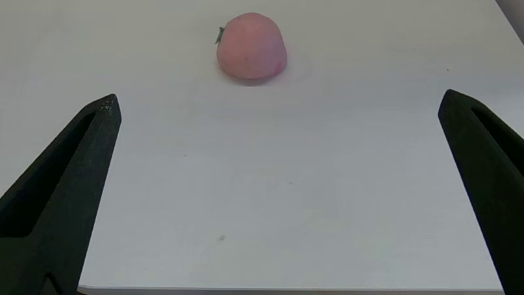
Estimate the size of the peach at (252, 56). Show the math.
Real span ≈ 6.8 cm
Edge pixels: (237, 16), (262, 83)
Apparent span = √((262 − 237)² + (83 − 16)²) = 72 px
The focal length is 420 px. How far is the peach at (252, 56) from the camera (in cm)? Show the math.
Depth = focal length × real span ÷ apparent span = 420 × 6.8 ÷ 72 = 39.7 cm
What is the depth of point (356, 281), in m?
0.288
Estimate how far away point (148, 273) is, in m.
0.293
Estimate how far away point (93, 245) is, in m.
0.305
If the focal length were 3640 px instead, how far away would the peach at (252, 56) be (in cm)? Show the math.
Depth = focal length × real span ÷ apparent span = 3640 × 6.8 ÷ 72 = 343.8 cm
